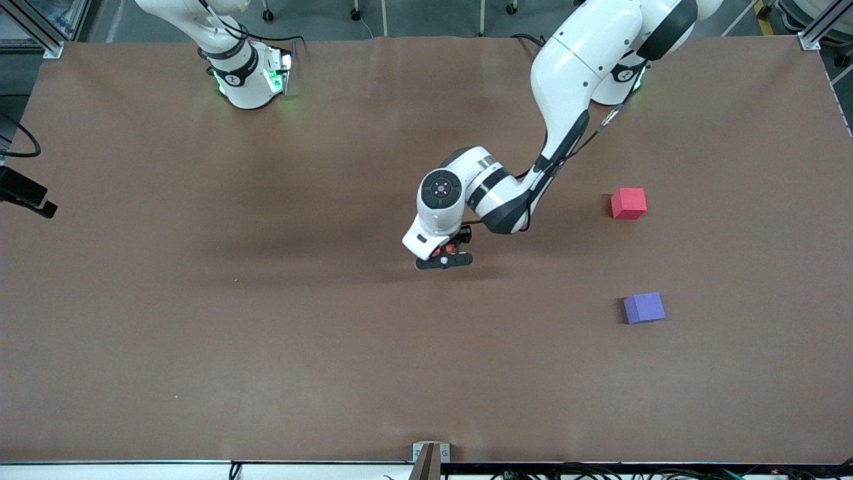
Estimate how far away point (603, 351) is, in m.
1.033
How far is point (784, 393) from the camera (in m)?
0.991
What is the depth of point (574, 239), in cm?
113.3
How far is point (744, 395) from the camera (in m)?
0.993
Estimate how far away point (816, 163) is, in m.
1.208
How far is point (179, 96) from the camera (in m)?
1.319
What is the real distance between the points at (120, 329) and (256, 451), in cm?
46.0
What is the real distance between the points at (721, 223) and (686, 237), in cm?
11.0
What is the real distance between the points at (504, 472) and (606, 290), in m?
0.488
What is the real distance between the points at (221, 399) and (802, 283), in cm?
142.5
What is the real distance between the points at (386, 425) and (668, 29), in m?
0.928
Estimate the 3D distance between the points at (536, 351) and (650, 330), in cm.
27.7
